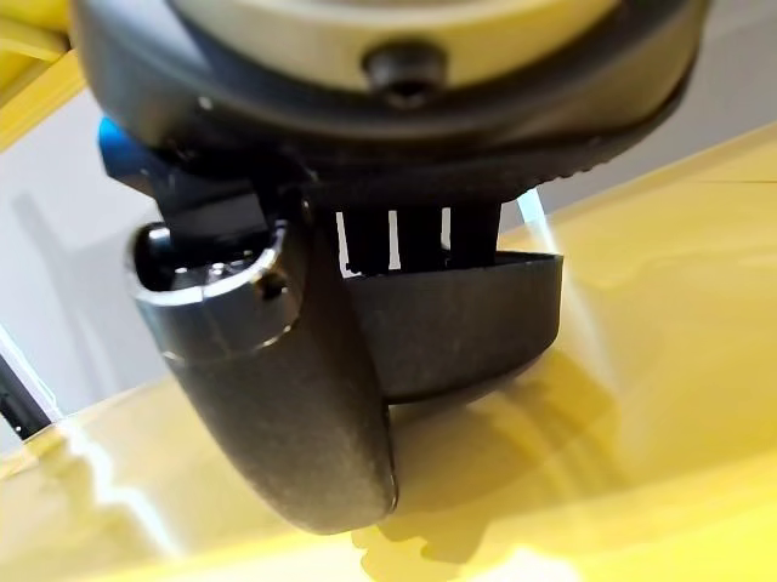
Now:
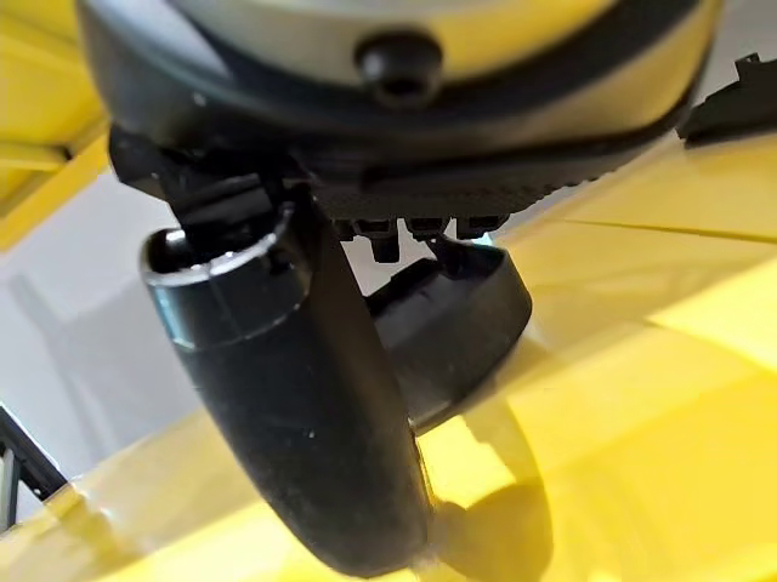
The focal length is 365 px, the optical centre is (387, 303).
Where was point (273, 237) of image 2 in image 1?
moved
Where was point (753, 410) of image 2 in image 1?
out of view
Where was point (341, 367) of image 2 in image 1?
on the gripper
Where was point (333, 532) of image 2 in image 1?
on the gripper
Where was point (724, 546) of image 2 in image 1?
out of view
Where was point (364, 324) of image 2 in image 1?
on the gripper
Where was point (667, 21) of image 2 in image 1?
on the gripper
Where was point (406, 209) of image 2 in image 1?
on the gripper
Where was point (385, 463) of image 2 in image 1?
on the gripper
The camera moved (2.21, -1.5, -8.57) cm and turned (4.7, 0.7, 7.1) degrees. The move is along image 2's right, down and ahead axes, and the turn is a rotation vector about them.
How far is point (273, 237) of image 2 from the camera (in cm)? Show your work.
In image 1: it moved, so can't triangulate
Depth ≈ 5.4 cm
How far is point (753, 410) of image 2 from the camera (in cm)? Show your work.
In image 1: out of view, so can't triangulate
Depth ≈ 9.3 cm
